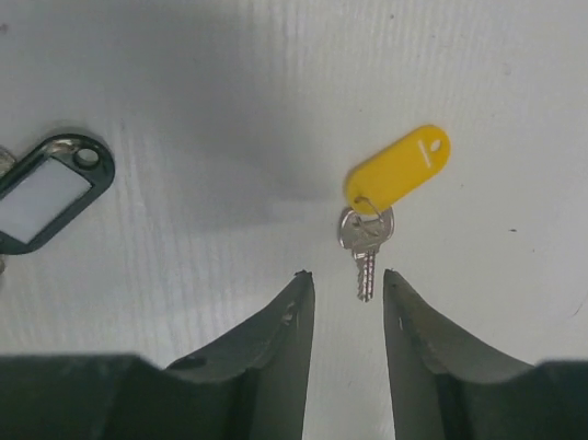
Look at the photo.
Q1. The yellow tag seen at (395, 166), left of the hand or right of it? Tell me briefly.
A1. Right, as far as I can tell.

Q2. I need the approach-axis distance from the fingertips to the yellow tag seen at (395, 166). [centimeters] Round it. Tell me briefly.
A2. 5 centimetres more.

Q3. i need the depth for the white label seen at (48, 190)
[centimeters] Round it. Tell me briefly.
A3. Close to 13 centimetres.

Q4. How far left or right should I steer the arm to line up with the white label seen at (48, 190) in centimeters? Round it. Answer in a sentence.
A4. It comes to 9 centimetres to the left.

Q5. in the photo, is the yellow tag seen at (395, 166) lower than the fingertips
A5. No.

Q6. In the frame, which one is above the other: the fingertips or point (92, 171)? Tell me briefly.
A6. In the frame, point (92, 171) is above the fingertips.

